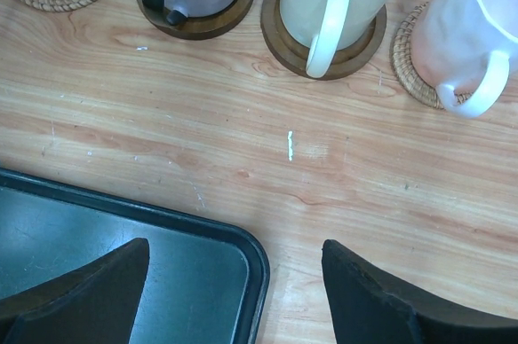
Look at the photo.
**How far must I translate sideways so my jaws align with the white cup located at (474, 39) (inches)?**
6.2 inches to the right

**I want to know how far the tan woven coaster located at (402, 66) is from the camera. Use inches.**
About 11.9 inches

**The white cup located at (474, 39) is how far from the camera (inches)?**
About 9.0 inches

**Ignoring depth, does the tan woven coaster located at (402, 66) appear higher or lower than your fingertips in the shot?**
Higher

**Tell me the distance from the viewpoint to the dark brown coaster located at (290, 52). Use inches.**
About 11.6 inches

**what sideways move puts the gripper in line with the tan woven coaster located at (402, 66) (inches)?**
5.6 inches to the right

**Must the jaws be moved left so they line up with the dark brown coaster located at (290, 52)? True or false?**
False

